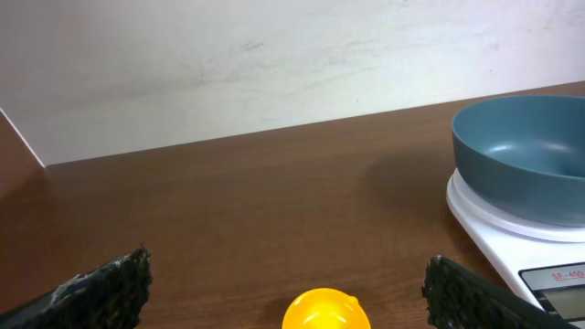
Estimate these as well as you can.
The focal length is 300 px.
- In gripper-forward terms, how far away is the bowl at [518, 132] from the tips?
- Roughly 25.3 centimeters
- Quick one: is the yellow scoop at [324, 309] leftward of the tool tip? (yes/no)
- No
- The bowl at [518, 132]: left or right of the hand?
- Right
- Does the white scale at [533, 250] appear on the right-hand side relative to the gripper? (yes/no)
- Yes
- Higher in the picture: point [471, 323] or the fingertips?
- The fingertips
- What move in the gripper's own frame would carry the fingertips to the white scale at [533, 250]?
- 20.8 centimeters to the right, 10.6 centimeters down, 12.5 centimeters forward
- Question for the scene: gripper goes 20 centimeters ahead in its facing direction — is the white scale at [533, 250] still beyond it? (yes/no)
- No
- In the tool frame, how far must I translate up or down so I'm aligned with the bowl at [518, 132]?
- 4.5 centimeters down
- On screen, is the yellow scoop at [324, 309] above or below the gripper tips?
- Below
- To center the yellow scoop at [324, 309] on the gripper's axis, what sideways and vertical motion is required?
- 2.6 centimeters to the right, 13.9 centimeters down
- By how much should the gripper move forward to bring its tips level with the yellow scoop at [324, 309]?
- Roughly 9.3 centimeters
